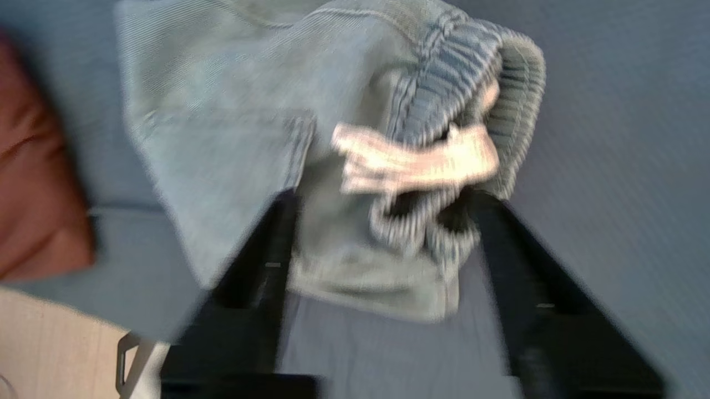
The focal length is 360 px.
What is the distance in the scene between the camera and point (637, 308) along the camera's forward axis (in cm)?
25.4

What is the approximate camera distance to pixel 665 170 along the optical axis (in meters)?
0.243

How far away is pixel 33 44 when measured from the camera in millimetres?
338

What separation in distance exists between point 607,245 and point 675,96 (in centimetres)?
11.0

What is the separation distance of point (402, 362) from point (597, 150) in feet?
0.738

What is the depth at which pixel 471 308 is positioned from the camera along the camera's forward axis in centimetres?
27.7

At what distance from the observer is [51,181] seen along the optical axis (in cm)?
32.9

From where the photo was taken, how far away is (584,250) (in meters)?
0.256

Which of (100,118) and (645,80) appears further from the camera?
(100,118)

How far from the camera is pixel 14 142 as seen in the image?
323 millimetres

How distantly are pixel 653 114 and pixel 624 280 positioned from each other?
0.117 m

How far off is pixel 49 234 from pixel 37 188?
0.044 m

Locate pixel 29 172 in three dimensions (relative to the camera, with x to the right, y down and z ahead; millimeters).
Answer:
(-302, -26, 325)

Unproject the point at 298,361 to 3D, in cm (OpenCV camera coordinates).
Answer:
(-5.6, 15.3, 33.8)

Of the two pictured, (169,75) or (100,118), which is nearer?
(169,75)

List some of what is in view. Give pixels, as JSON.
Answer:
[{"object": "denim garment", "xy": [233, 111]}]

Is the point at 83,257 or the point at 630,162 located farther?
the point at 83,257

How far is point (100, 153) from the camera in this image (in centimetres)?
35.1
